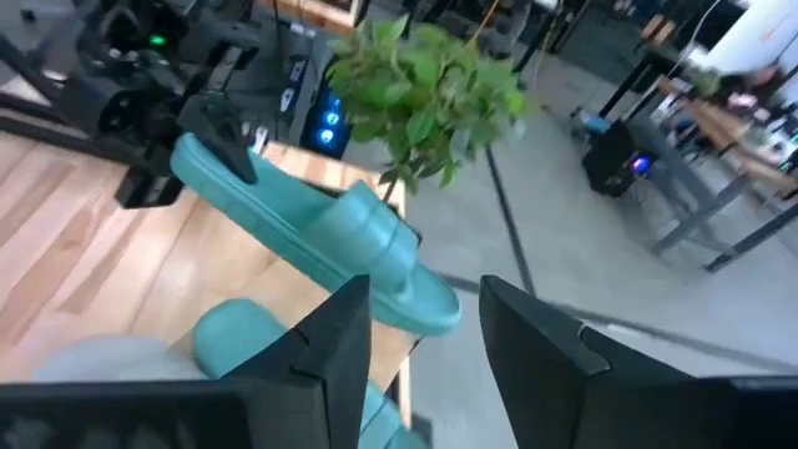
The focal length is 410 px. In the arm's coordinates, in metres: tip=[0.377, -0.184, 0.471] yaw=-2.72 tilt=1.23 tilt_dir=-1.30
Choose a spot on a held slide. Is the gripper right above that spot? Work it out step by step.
Held slide: pixel (312, 237)
Spot straight below the gripper: below the image
Gap right in the image ≈ -0.019 m
Gap up in the image ≈ 0.140 m
Image right, in the arm's axes = (cos(yaw), sin(yaw)) = (cos(-2.72), sin(-2.72)) = (-0.912, -0.409)
Image up, in the arm's axes = (-sin(yaw), cos(yaw)) = (0.409, -0.912)
Move = gap right · image right + gap up · image up = -0.019 · (-0.912, -0.409) + 0.140 · (0.409, -0.912) = (0.075, -0.120) m
Goal = tip + move = (0.377, -0.184) + (0.075, -0.120) = (0.452, -0.304) m
Length of the move = √(0.075² + (-0.120)²) = 0.142 m
Lined up (within 0.02 m)? 0.142 ≥ 0.02, so no
